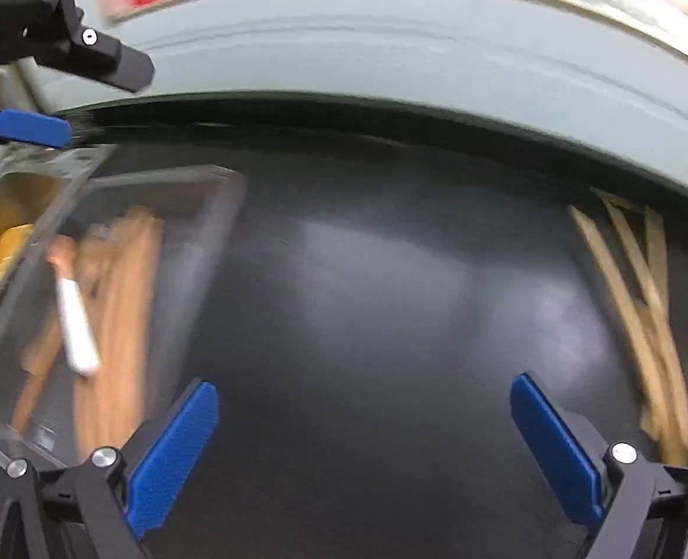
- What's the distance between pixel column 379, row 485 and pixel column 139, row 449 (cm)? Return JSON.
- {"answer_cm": 14.1}
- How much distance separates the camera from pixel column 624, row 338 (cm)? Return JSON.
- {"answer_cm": 20.5}
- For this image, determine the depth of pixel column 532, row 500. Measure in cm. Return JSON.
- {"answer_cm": 15.6}
